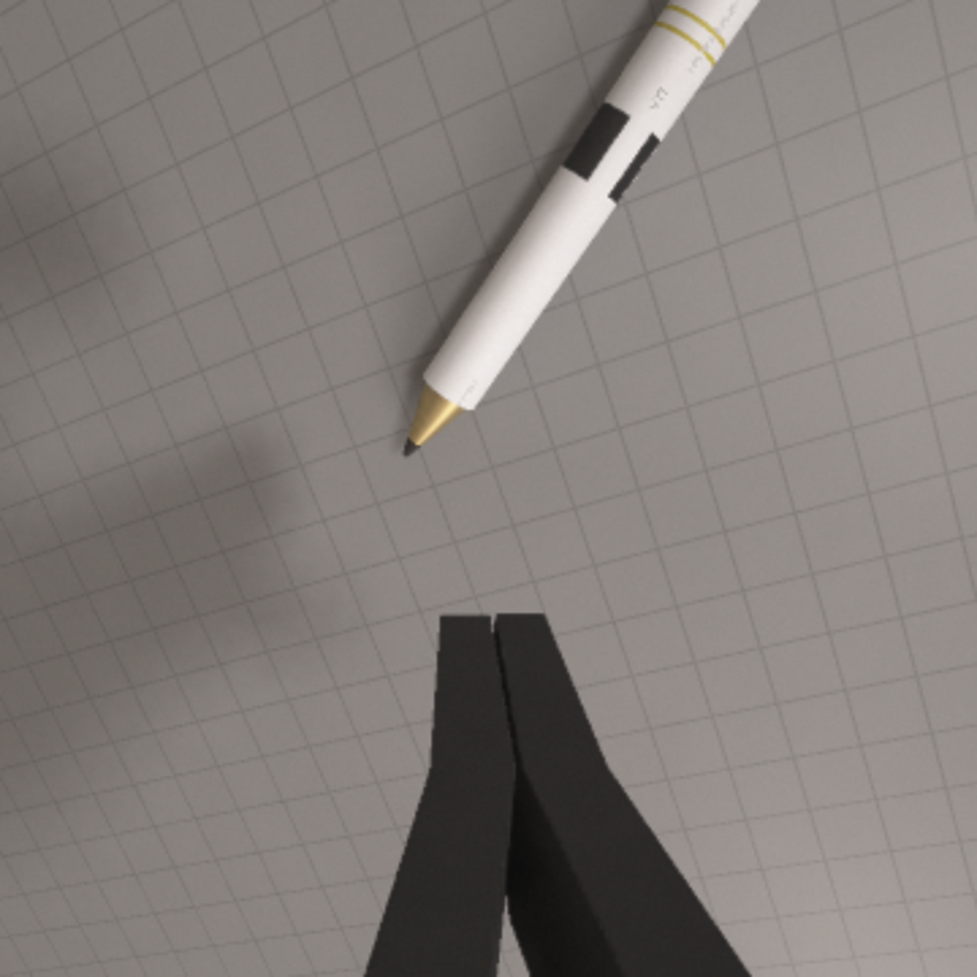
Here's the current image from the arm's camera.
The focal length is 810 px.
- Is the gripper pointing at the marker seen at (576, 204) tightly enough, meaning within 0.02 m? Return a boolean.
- false
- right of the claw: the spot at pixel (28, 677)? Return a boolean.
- false
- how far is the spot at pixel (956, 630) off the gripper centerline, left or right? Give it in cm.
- Maybe 11.9 cm right.
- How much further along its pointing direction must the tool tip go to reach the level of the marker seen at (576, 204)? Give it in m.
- About 0.103 m along the axis.
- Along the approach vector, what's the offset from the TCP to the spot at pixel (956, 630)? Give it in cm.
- 7.6 cm ahead.
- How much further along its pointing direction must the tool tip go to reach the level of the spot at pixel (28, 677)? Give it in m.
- The spot at pixel (28, 677) is 0.124 m ahead.
